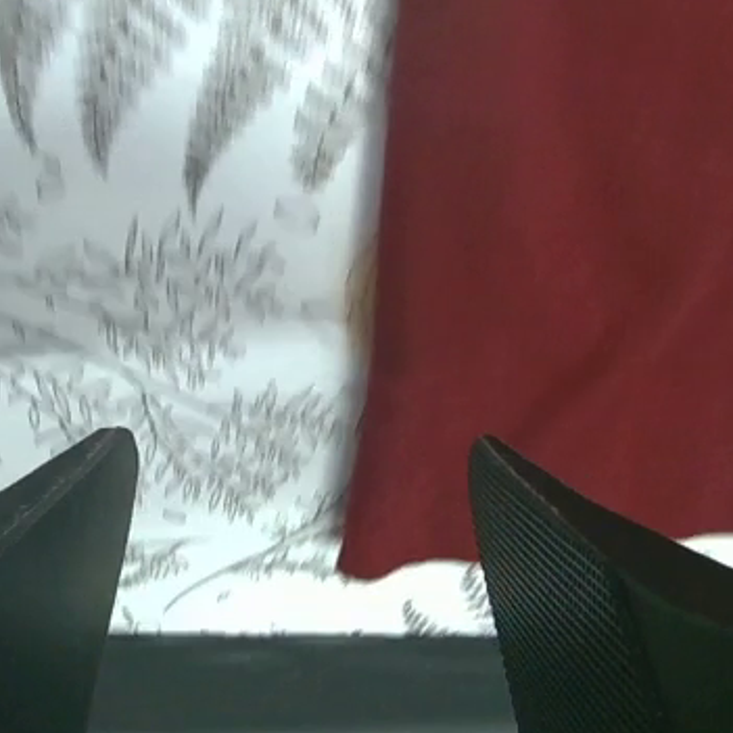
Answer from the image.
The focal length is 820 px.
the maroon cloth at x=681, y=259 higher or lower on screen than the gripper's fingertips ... Higher
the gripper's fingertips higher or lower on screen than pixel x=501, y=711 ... Higher
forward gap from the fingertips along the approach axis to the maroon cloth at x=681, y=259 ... 46 mm
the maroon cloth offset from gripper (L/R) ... Right: 83 mm
